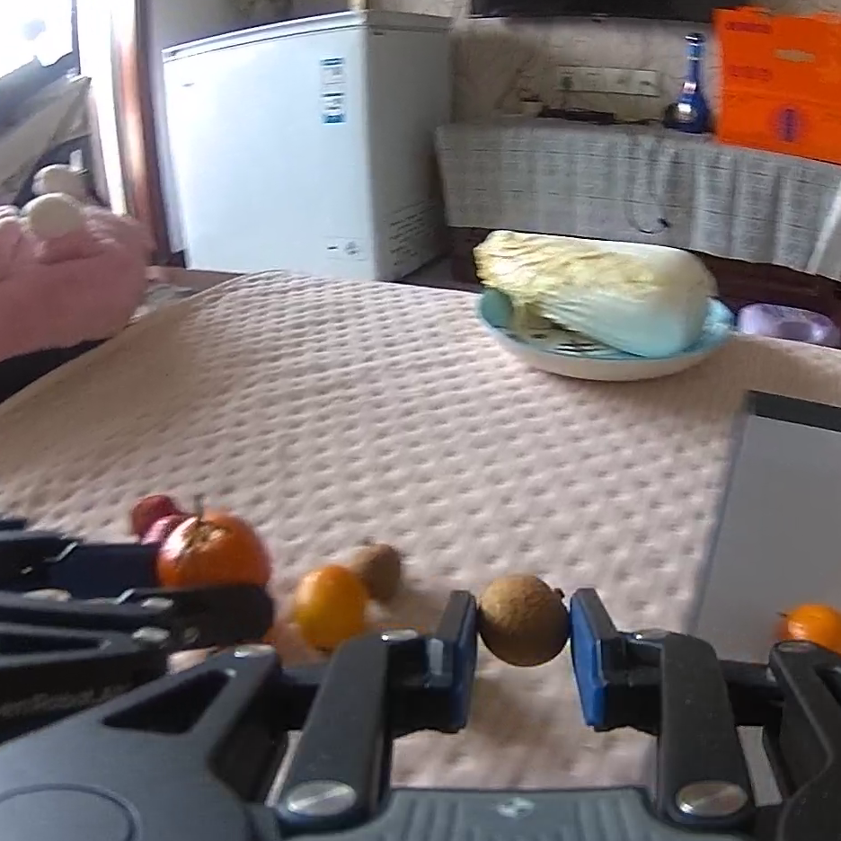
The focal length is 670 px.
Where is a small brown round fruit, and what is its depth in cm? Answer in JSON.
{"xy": [519, 615], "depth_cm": 13.5}
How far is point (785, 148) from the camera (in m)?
1.520
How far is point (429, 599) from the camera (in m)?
0.297
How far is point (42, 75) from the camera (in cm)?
96.8
